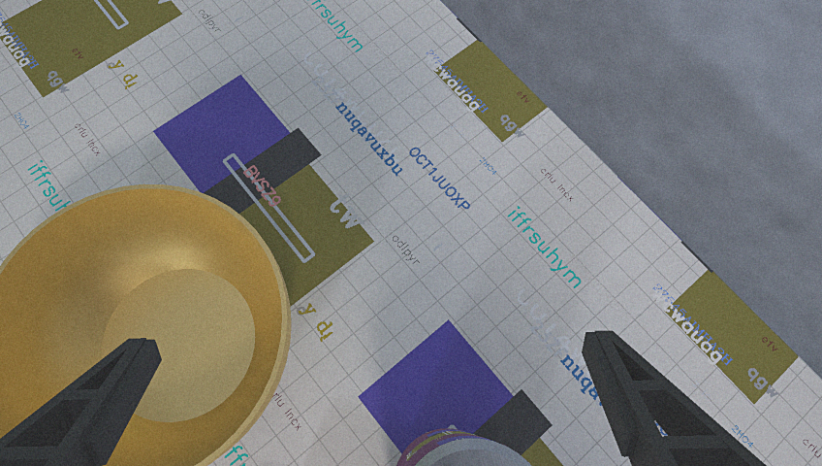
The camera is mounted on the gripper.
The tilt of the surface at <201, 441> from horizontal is 54°.
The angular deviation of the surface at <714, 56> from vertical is 0°.
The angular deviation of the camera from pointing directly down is 18°.
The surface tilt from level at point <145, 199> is 85°.
